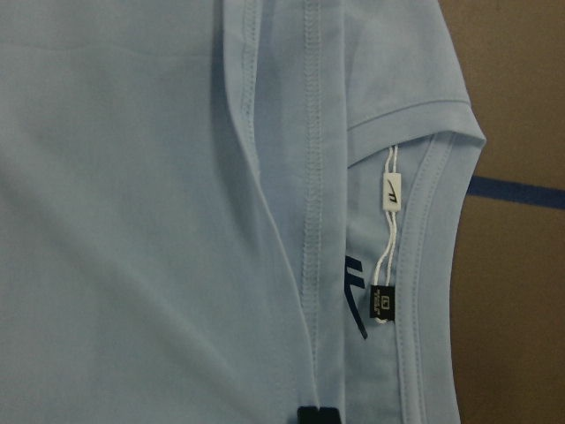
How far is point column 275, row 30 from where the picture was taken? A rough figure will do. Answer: 21 centimeters
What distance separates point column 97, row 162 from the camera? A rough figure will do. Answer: 20 centimeters
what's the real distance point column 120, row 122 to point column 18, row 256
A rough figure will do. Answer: 8 centimeters
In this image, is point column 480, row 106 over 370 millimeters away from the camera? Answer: no
